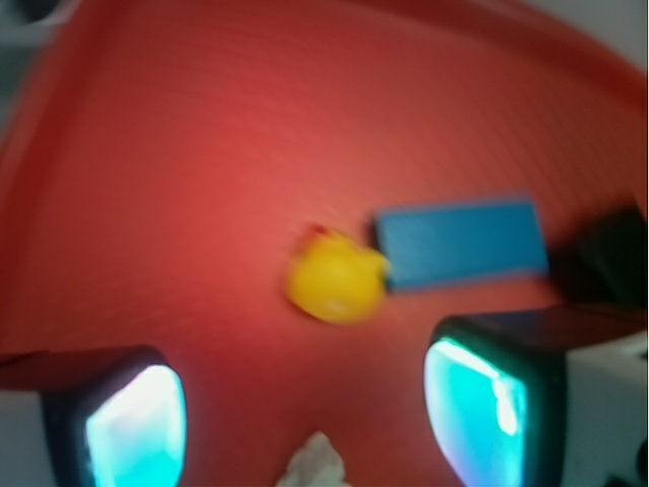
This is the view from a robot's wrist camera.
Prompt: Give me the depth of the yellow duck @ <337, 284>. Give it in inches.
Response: 4.8 inches.

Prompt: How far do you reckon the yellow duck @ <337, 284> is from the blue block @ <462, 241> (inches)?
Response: 2.0 inches.

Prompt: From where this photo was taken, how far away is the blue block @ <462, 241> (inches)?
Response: 5.0 inches.

